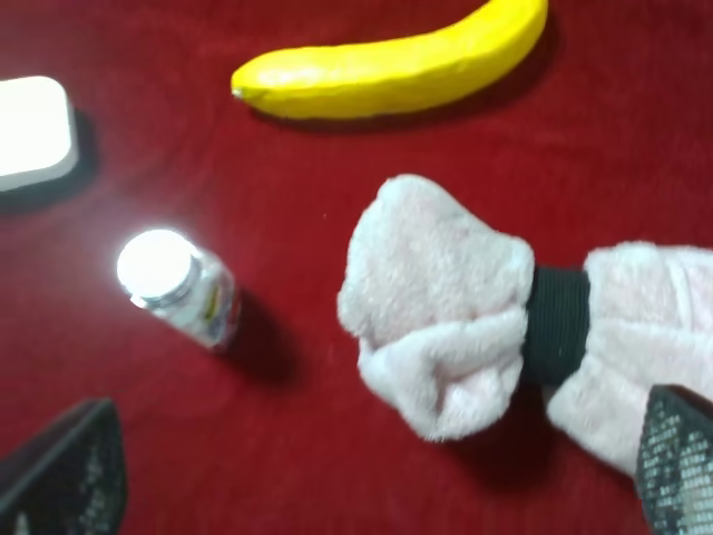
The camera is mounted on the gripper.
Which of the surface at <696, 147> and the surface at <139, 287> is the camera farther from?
The surface at <696, 147>.
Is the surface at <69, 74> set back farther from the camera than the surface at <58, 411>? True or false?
True.
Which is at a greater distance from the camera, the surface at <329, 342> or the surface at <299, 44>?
The surface at <299, 44>.
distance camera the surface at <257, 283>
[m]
Approx. 0.365 m.
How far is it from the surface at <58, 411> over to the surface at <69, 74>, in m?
Approx. 0.204 m.
